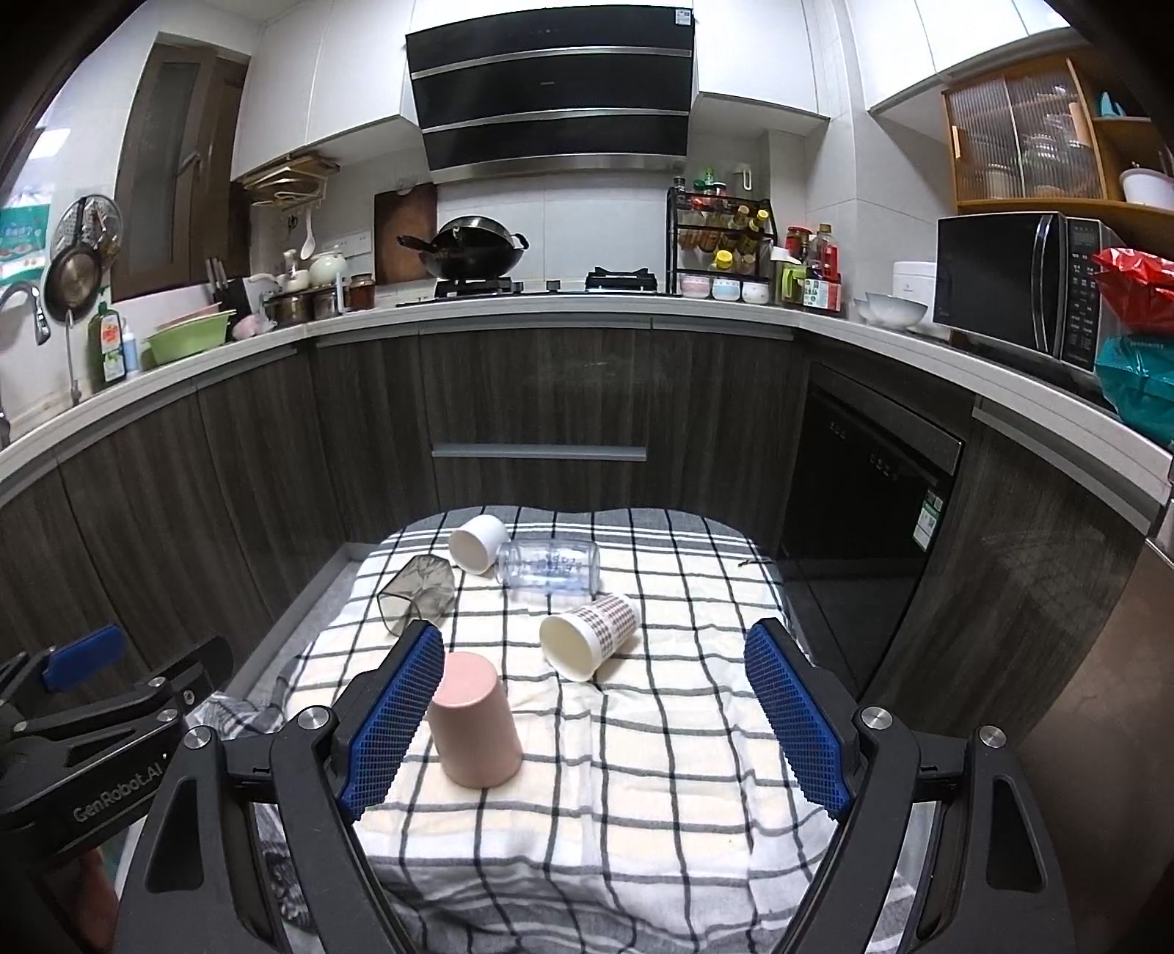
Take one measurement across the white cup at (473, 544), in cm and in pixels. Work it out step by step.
Real span ≈ 8.3 cm
Edges: (461, 567), (491, 515)
Apparent span = √((491 - 461)² + (567 - 515)²) = 60 px
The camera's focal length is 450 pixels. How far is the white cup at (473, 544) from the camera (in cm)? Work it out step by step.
Depth = focal length · real span / apparent span = 450 · 8.3 / 60 = 62.3 cm
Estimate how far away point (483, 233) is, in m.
1.09
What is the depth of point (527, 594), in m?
0.57
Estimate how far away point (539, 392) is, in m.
1.12
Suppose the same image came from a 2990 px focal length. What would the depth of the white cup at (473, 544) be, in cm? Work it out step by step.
Depth = focal length · real span / apparent span = 2990 · 8.3 / 60 = 413.6 cm
